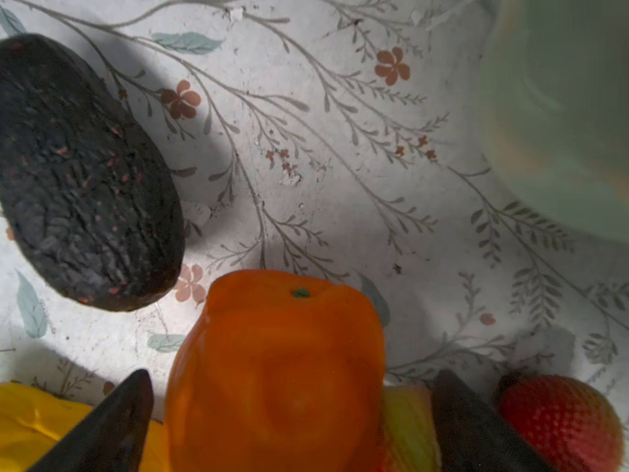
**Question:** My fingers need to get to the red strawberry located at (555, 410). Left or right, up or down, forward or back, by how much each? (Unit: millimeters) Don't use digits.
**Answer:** right by ninety-eight millimetres / down by thirty millimetres / forward by twelve millimetres

